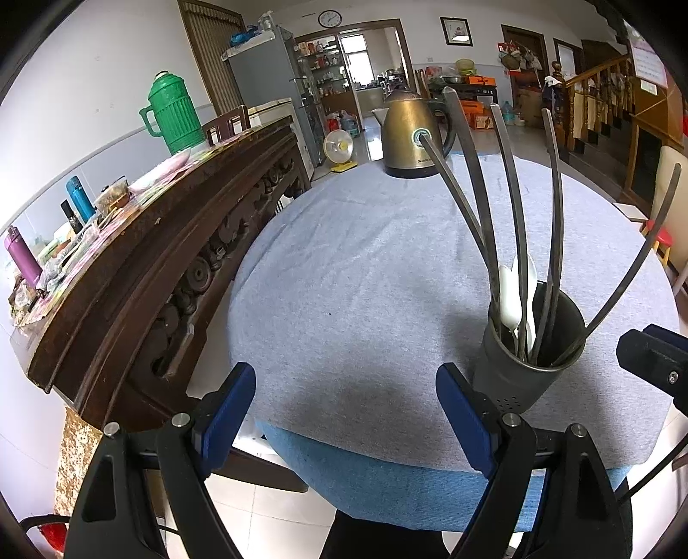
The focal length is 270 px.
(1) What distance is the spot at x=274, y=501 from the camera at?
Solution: 61.5 cm
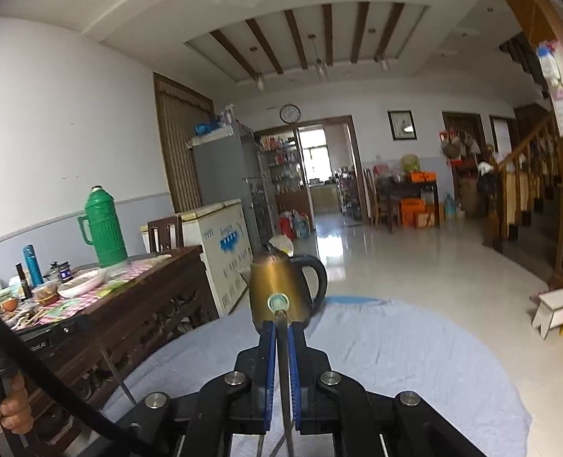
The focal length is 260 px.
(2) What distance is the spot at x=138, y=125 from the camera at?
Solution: 195.8 cm
